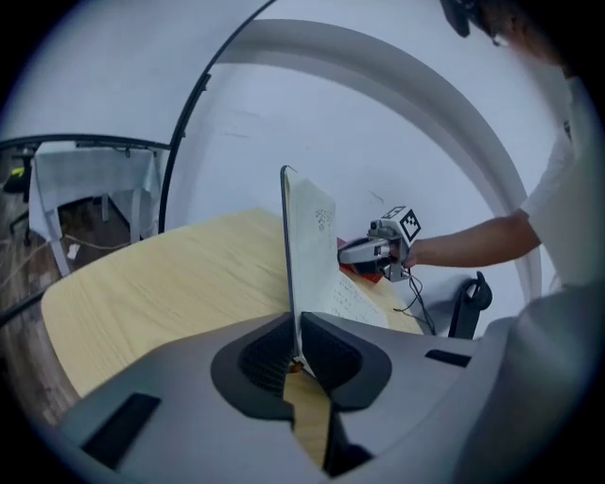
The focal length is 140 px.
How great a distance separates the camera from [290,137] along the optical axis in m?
0.477

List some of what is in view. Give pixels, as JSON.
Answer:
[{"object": "thin upright leaf", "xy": [307, 246]}]

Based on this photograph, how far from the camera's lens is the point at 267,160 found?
0.519 metres

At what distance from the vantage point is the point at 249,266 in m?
0.231

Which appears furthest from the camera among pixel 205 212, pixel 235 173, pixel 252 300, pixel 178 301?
pixel 205 212

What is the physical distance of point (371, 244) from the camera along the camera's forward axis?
10.59 inches

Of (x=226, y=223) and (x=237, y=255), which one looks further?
(x=226, y=223)

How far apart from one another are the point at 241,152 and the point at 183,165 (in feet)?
1.234

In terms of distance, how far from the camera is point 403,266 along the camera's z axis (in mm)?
287

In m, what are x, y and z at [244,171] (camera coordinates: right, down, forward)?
(-0.239, -0.304, 0.547)

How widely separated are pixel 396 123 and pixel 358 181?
0.289 m

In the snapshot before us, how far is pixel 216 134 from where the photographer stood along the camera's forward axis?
511mm

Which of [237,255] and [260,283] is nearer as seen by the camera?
[260,283]

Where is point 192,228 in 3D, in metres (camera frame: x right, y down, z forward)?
(-0.213, -0.029, 0.241)

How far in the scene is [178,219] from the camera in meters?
0.684

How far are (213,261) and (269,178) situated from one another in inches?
17.60

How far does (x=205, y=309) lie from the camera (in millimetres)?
133

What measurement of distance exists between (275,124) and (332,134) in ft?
0.749
